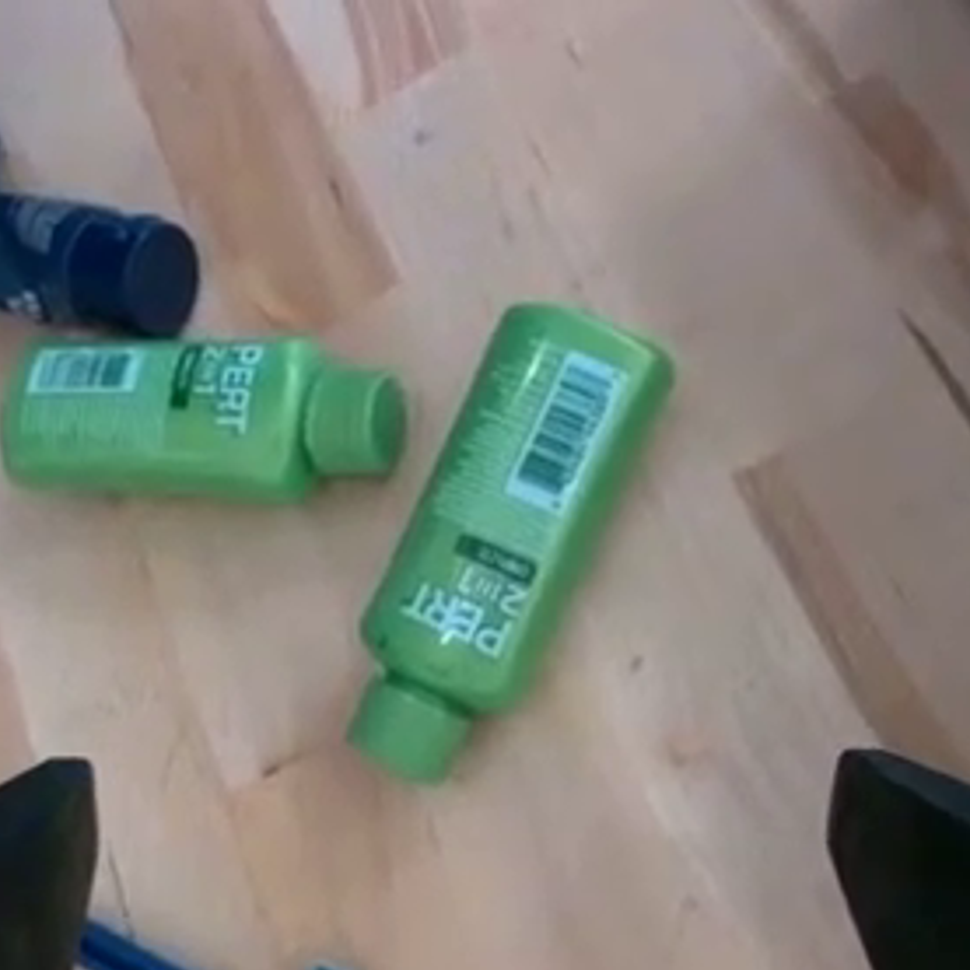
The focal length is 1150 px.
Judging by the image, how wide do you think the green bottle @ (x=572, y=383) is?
0.035 meters

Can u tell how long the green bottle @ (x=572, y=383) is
0.098 meters

